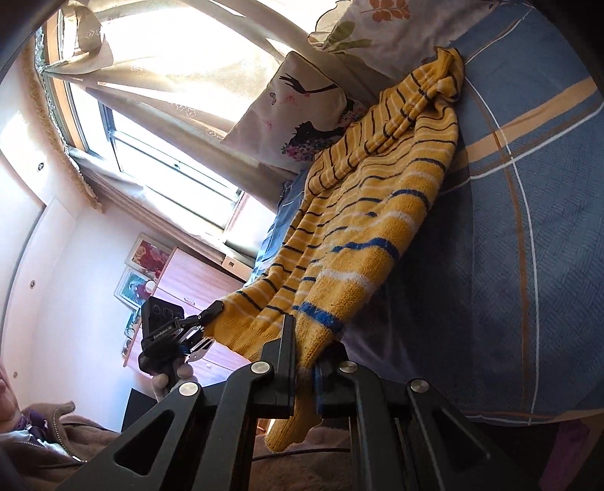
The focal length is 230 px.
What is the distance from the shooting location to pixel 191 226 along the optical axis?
163.9 cm

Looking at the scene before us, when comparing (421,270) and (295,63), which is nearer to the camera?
(421,270)

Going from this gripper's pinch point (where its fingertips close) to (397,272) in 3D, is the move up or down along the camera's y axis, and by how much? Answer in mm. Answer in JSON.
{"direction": "up", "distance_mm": 27}

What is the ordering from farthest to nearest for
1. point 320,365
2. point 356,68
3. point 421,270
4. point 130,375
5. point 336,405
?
point 130,375
point 356,68
point 421,270
point 320,365
point 336,405

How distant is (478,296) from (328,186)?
1.147ft

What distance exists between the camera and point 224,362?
1818 mm

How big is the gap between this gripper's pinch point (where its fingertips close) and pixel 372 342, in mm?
76

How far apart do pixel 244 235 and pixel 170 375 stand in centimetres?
140.7

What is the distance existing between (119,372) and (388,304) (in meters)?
2.65

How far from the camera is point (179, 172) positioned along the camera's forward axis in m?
1.24

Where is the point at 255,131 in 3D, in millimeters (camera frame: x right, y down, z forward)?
(-118, -351, 556)

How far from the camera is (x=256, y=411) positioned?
0.218ft

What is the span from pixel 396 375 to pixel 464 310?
0.206 ft

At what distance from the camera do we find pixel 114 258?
1898mm

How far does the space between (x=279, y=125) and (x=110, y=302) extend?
2400 mm

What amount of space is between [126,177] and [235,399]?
2.00 m

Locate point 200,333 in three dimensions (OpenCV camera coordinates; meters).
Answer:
(-0.155, 0.116, 0.331)

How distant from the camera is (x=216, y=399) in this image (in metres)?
0.07

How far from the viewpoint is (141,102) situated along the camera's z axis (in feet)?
1.96

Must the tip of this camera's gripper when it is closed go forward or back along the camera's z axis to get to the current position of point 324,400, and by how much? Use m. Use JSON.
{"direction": "back", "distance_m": 0.062}

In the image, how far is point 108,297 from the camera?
1784 mm

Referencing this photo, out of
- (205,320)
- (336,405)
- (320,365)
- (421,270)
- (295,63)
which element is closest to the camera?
(336,405)

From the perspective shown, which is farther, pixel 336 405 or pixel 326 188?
pixel 326 188

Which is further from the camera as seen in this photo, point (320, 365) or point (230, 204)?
point (230, 204)

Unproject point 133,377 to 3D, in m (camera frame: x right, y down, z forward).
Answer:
(-1.671, 1.193, 1.689)

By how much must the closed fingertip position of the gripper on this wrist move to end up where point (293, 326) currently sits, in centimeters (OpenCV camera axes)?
(-0.3, -0.3, -1.6)

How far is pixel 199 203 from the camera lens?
163.7 cm
